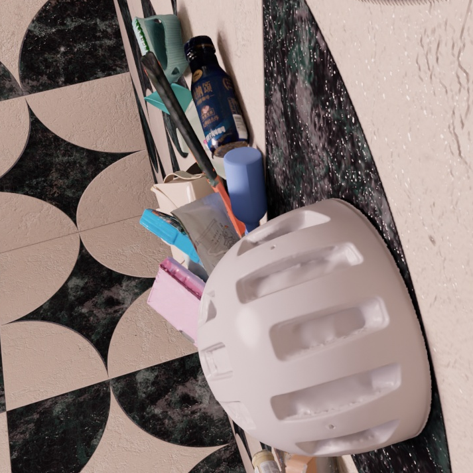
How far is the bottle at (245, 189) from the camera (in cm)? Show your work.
Edge pixels: (240, 147), (251, 230)
True size ≈ 10.9 cm
Size in pixels = √((251 - 240)² + (230 - 147)²) = 84 px
Focal length ≈ 610 px
Depth = focal length · true size / size in pixels = 610 · 10.9 / 84 = 79.2 cm
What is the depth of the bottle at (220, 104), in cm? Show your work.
Edge pixels: (197, 35), (230, 149)
True size ≈ 15.6 cm
Size in pixels = √((230 - 197)² + (149 - 35)²) = 119 px
Depth = focal length · true size / size in pixels = 610 · 15.6 / 119 = 80.0 cm
